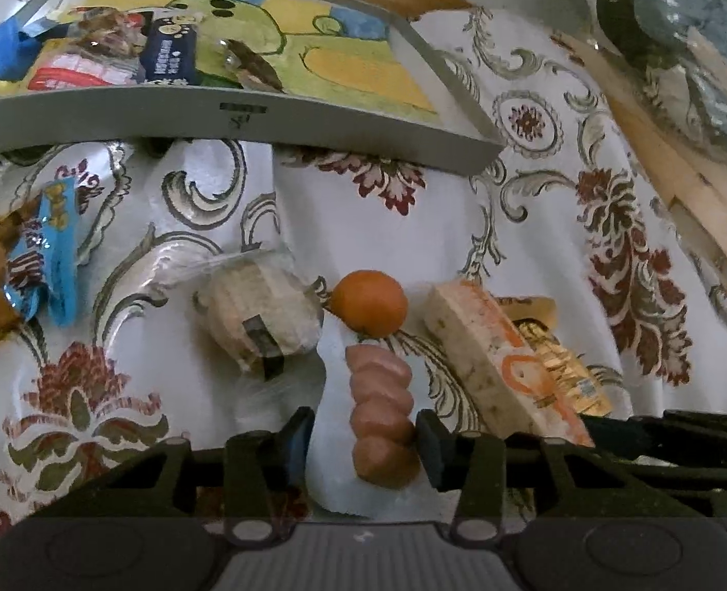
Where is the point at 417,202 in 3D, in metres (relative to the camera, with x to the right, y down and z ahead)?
(0.035, -0.060, 0.242)

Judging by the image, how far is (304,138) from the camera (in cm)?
20.3

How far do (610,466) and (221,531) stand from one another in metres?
0.089

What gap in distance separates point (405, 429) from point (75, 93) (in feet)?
0.693

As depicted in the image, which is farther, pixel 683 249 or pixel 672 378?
pixel 683 249

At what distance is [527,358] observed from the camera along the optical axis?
0.583 ft

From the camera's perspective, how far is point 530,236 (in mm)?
281

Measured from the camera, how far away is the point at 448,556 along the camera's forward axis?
1.93 inches

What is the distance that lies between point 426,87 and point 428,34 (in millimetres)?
110

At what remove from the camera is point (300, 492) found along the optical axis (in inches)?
4.86

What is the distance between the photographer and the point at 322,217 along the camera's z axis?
0.212 metres

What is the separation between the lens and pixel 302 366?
15.6 centimetres

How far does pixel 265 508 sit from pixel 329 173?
192 millimetres

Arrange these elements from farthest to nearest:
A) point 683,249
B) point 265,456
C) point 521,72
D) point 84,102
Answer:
point 521,72
point 683,249
point 84,102
point 265,456

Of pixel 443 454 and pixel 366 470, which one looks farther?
pixel 366 470

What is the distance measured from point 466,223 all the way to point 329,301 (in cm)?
13.4

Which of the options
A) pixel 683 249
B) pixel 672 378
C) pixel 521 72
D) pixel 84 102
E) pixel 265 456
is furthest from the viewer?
pixel 521 72

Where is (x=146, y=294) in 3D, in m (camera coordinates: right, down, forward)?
(-0.090, -0.002, 0.140)

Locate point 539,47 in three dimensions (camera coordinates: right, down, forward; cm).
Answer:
(19.5, -28.4, 33.0)

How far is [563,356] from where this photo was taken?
215 millimetres

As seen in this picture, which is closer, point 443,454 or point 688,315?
point 443,454

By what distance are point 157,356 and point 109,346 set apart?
0.068ft

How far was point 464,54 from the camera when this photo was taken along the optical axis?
0.344 m
